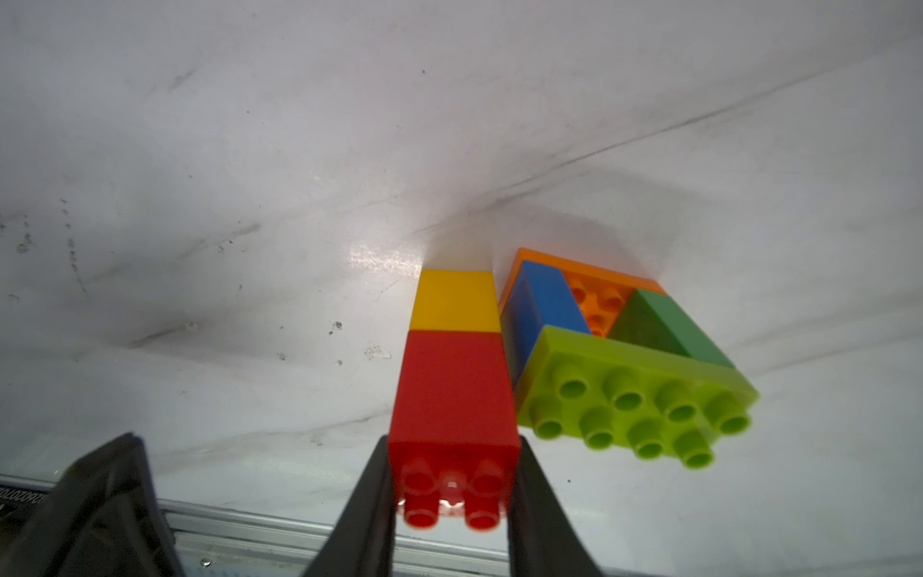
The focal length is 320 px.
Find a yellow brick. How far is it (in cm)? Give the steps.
Position in the image: (455, 299)
Edges: (414, 299), (496, 302)
Size in the image = sqrt((496 - 414)^2 + (302 - 299)^2) = 82 px
Physical size ≈ 3.1 cm
Distance = focal length * physical size / size in the image = 320 * 3.1 / 82 = 12.1 cm
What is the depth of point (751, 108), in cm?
10.8
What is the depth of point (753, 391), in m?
0.092
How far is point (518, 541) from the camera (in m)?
0.072
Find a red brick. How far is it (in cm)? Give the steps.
Position in the image: (452, 399)
Edges: (391, 427), (517, 431)
Size in the image = sqrt((517 - 391)^2 + (431 - 427)^2) = 126 px
Physical size ≈ 3.0 cm
Distance = focal length * physical size / size in the image = 320 * 3.0 / 126 = 7.6 cm
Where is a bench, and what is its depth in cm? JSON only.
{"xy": [200, 149], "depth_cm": 12.2}
